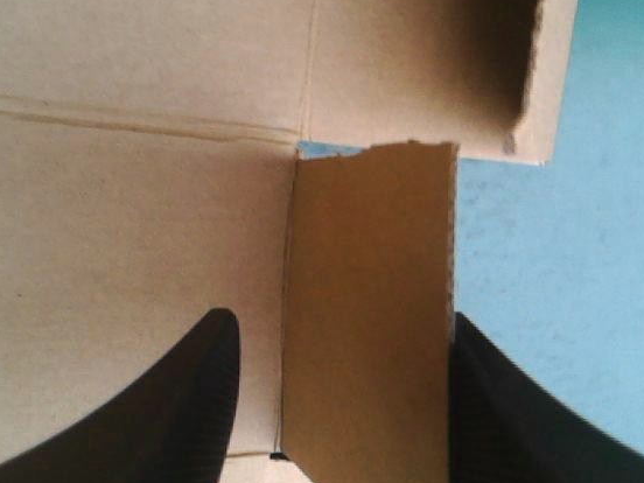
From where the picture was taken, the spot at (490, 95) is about 20.0 centimeters away.
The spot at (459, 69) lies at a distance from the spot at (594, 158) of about 7.4 centimeters.
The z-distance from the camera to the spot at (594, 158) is 22.7 centimeters.
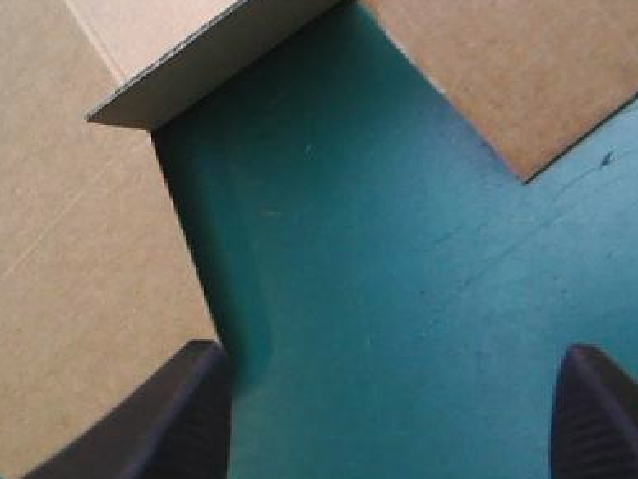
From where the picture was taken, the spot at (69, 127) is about 34.7 centimeters away.
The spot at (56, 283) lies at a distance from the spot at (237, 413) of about 9.6 centimeters.
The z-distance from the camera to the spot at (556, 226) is 27.4 centimeters.
